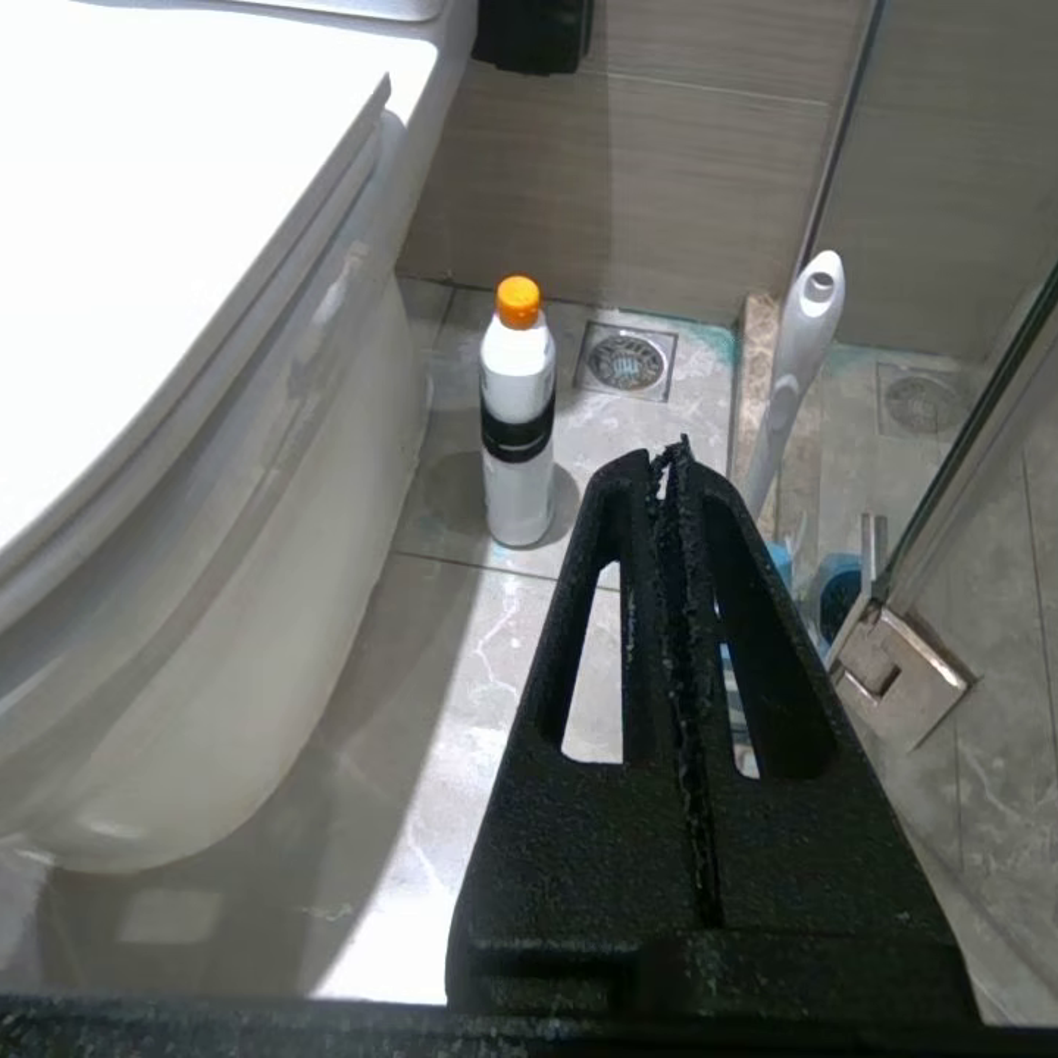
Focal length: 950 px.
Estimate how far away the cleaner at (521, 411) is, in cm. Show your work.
True size ≈ 6.0 cm
Opposite edges: (480, 411), (555, 411)
Size in pixels = 555 − 480 = 75 px
Distance from the camera = focal length × true size ÷ size in pixels = 950 × 6.0 ÷ 75 = 76.0 cm
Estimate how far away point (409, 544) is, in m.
0.882
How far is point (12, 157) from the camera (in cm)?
47.0
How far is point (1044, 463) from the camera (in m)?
0.382
